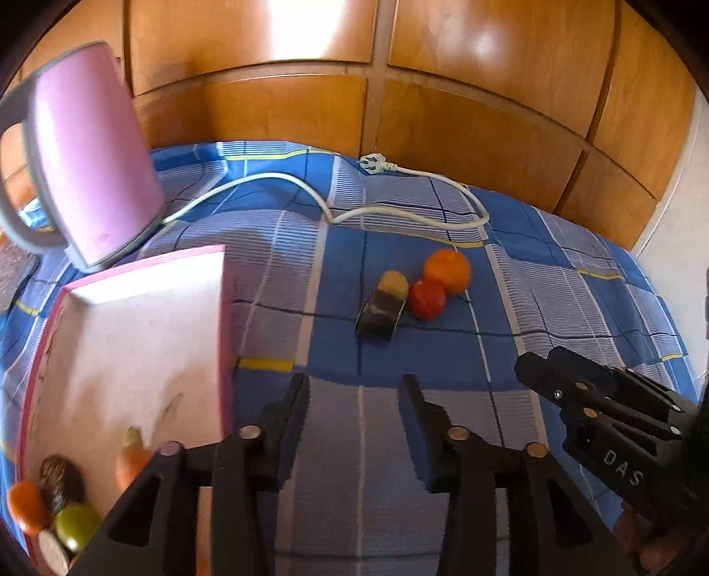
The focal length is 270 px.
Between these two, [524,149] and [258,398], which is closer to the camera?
[258,398]

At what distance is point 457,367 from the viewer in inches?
7.08

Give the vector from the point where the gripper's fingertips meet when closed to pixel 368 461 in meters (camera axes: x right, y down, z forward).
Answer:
(0.009, 0.049, 0.002)

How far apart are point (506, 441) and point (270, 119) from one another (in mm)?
442

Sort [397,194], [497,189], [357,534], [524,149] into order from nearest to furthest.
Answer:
[357,534] < [397,194] < [524,149] < [497,189]

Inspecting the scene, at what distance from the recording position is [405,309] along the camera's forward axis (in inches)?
8.10

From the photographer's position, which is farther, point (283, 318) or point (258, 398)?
point (283, 318)

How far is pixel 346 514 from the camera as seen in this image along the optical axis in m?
0.112

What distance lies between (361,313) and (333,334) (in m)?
0.027

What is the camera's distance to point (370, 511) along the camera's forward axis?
0.374ft

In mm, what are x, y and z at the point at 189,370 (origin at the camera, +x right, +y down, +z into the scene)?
(-104, 40, 149)

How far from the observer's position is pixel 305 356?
0.559ft

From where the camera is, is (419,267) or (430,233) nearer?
(419,267)

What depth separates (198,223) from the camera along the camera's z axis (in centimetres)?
22.7

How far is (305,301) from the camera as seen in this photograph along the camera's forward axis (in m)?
0.198

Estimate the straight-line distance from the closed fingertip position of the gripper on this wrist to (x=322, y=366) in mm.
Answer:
41

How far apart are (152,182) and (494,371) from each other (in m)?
0.379

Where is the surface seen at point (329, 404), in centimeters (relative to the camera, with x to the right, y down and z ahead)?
(-1.3, 5.6, 15.2)

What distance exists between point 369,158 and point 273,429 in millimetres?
369

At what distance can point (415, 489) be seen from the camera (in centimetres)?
12.4

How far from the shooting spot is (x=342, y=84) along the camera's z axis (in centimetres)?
26.9

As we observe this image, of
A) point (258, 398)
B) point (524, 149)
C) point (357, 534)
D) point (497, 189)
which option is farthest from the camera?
point (497, 189)

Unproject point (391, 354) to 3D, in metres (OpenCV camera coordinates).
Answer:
(0.026, 0.031, 0.180)

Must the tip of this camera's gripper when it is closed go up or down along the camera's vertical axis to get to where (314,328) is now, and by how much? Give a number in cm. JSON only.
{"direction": "up", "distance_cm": 2.1}

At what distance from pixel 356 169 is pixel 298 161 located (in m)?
0.080

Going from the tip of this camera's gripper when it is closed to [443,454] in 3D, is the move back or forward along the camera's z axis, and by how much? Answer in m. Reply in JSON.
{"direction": "back", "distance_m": 0.064}

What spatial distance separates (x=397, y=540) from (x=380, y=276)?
7.37 inches
